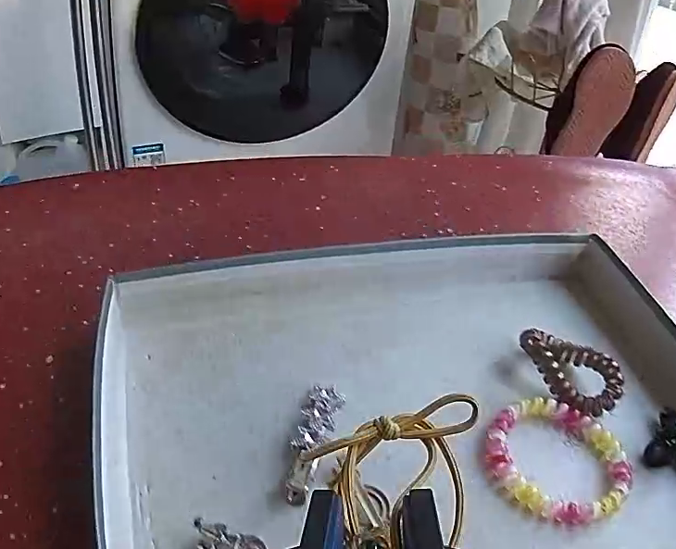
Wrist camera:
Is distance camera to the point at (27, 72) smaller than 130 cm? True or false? true
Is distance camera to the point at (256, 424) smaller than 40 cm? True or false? true
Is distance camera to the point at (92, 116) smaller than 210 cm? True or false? true
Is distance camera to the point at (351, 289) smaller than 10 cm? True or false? false
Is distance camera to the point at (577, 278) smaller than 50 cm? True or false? true
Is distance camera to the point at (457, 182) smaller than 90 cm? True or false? true
